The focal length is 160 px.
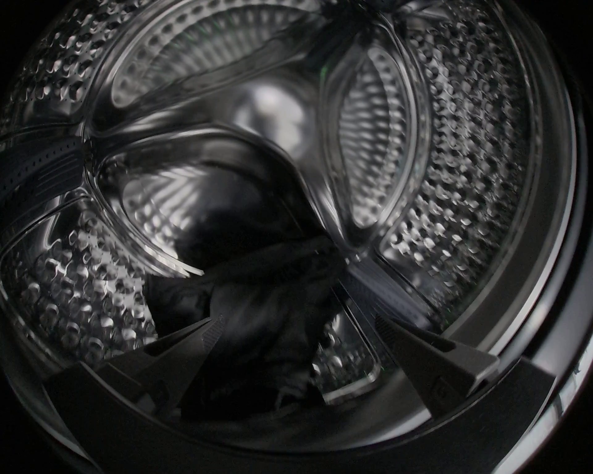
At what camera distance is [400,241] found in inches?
9.44

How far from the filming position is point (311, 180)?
0.586 ft

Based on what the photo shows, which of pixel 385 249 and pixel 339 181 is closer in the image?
pixel 339 181

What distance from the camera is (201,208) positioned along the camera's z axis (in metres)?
0.17

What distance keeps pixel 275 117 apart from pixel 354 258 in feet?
0.76

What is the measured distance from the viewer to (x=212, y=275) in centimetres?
16.2

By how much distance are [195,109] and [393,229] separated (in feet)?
1.04

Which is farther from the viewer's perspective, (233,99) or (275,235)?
(275,235)

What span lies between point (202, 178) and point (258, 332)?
172 mm

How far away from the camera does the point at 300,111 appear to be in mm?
136

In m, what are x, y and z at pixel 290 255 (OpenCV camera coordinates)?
(-0.007, 0.025, 0.211)

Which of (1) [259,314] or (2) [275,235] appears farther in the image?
(2) [275,235]

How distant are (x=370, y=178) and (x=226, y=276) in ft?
0.76

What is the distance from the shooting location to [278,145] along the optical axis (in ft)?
0.51

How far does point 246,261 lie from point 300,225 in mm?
83

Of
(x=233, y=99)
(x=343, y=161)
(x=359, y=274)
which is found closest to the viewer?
(x=233, y=99)

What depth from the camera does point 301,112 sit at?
13.7 cm

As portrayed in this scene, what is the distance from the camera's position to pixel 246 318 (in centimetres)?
14.3

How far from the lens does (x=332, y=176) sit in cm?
18.3

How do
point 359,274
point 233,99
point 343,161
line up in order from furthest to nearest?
1. point 359,274
2. point 343,161
3. point 233,99

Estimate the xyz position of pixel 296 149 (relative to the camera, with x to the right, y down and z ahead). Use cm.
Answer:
(0.0, -9.3, 15.8)

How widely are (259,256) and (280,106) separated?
170 mm

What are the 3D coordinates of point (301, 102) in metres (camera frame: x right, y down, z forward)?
(0.005, -0.135, 0.131)
